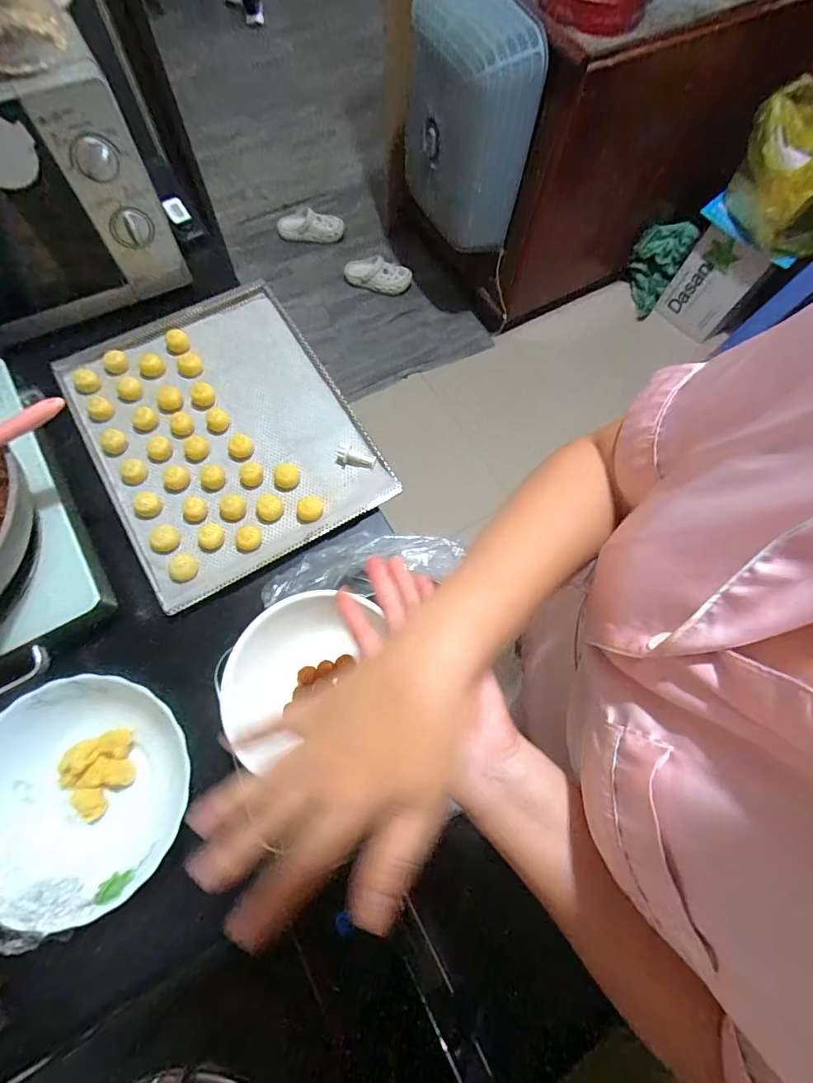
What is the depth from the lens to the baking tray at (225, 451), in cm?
59.9
